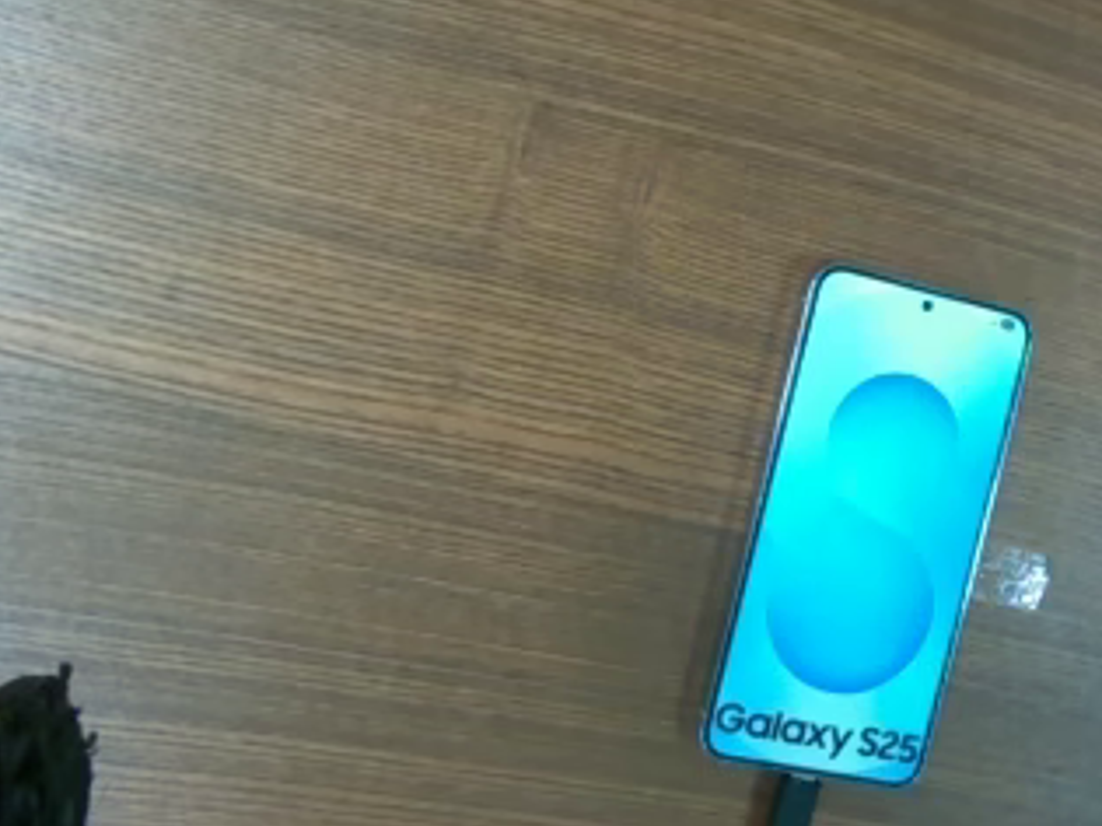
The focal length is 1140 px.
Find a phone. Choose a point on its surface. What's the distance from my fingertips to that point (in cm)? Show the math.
Where the fingertips would meet: at (624, 748), depth ≈ 9.5 cm
Phone: at (907, 362), depth ≈ 32.8 cm
Forward = object depth - fingertip depth = 32.8 - 9.5 = 23.3 cm
Right of the fingertips ≈ 7.9 cm
Down from the fingertips ≈ -2.9 cm
Distance = √(forward² + right² + down²) = √(23.3² + 7.9² + (-2.9)²) = 24.8 cm
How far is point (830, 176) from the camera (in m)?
0.33
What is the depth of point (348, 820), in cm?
31.2
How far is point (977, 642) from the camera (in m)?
0.35
